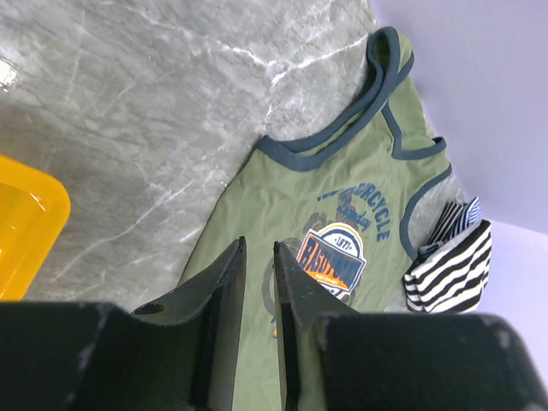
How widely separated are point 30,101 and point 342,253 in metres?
0.417

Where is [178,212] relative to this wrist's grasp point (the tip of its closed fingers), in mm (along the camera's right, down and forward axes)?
(-79, -13, 151)

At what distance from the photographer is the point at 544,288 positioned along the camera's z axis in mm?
775

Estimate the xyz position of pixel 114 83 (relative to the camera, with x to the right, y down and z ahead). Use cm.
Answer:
(-11.3, -8.8, 23.6)

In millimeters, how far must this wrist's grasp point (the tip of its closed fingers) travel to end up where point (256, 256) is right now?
237

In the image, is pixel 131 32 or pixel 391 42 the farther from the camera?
pixel 391 42

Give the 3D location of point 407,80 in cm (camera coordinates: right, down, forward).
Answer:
(19.6, -18.6, 48.5)

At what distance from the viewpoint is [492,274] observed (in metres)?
0.847

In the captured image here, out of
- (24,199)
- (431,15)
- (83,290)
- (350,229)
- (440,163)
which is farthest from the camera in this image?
(440,163)

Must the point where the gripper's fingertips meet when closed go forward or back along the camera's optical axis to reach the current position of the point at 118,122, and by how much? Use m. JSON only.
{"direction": "forward", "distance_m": 0.096}

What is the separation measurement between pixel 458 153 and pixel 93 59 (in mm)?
633

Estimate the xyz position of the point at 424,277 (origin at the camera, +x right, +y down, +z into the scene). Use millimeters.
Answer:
(295, 137, 649)

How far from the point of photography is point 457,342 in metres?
0.031

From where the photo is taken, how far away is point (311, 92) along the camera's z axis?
1.205 feet

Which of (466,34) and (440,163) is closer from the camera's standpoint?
(466,34)

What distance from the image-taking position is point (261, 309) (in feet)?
1.366

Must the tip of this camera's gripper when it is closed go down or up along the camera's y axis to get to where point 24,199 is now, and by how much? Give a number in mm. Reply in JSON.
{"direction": "up", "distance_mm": 22}

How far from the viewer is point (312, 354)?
0.116 feet

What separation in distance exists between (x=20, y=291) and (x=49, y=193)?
0.057 m

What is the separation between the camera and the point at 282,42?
32.3cm

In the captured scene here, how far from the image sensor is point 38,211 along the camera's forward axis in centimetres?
17.7

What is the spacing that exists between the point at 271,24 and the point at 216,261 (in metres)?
0.272

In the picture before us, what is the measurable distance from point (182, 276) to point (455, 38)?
1.319ft

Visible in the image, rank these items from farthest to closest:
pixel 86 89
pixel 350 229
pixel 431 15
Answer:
pixel 350 229 → pixel 431 15 → pixel 86 89

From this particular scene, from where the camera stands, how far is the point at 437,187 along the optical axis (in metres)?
0.687

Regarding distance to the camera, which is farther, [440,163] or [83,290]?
[440,163]

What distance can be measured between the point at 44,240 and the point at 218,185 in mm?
163
